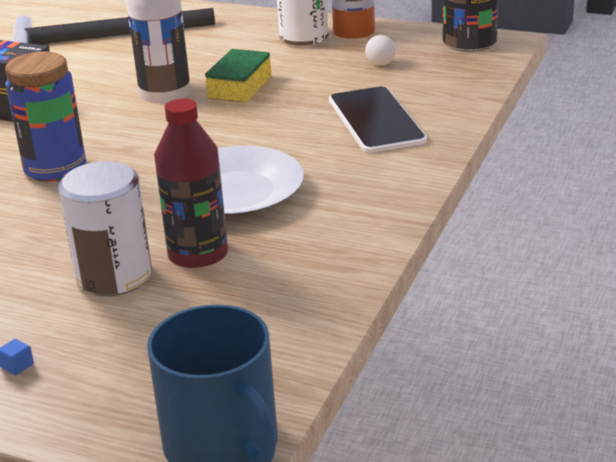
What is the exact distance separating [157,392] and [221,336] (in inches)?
3.11

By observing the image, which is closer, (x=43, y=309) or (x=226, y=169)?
(x=43, y=309)

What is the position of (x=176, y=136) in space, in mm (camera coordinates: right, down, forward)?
(-122, -88, 1073)

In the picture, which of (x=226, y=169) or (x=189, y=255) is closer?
(x=189, y=255)

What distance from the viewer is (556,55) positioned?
3593 millimetres

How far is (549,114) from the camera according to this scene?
3243mm

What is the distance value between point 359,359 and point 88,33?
0.835 m

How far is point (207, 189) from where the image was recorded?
3.589 ft

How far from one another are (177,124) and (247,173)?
0.740ft

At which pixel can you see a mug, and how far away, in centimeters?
[216,400], 83.8 centimeters

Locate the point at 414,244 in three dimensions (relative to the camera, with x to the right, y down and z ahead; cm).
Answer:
(10.6, 1.3, 114.8)

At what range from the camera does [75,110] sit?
4.206 ft

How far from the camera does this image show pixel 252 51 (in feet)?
4.943

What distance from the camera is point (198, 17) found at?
1.672 metres

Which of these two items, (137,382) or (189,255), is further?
(189,255)

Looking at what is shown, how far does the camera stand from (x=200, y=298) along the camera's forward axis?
3.563ft

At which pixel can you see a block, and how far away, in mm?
[15,356], 991 mm

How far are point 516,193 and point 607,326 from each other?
1.889 feet

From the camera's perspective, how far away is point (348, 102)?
55.92 inches
